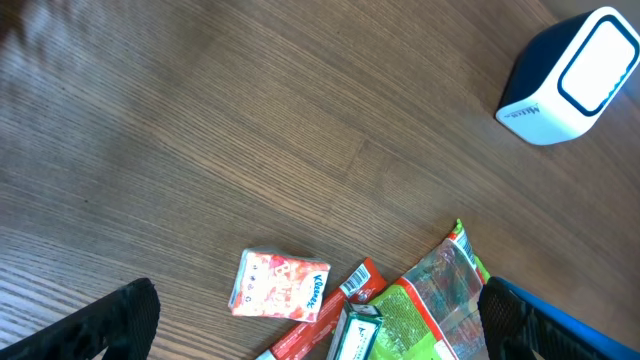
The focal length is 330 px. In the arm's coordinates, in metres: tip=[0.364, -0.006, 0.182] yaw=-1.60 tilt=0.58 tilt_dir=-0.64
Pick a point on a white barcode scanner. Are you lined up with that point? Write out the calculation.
White barcode scanner: at (576, 63)
Going straight down, the gripper lands at: (237, 221)
Error right in the picture: about 0.320 m
Error up in the picture: about 0.158 m
Picture right, in the arm's axes = (cos(yaw), sin(yaw)) = (cos(-1.60), sin(-1.60)) = (-0.029, -1.000)
Picture up, in the arm's axes = (-sin(yaw), cos(yaw)) = (1.000, -0.029)
Move = error right * picture right + error up * picture up = 0.320 * (-0.029, -1.000) + 0.158 * (1.000, -0.029) = (0.149, -0.325) m
New position = tip + move = (0.364, -0.006) + (0.149, -0.325) = (0.513, -0.331) m
Distance to move = sqrt(0.149^2 + (-0.325)^2) = 0.358 m
Lined up (within 0.02 m)? 0.358 >= 0.02, so no
